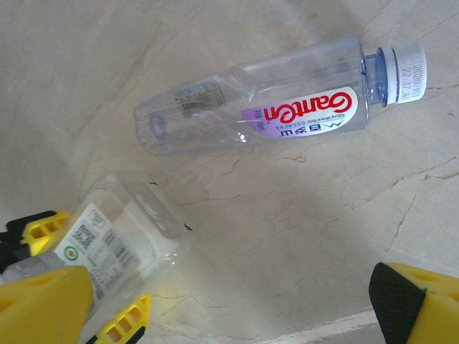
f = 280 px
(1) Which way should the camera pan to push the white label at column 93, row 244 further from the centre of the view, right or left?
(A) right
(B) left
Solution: A
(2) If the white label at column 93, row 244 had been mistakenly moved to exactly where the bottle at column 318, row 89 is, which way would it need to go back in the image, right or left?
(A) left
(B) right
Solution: A
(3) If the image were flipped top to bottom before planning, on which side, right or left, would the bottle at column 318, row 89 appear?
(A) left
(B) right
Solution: B
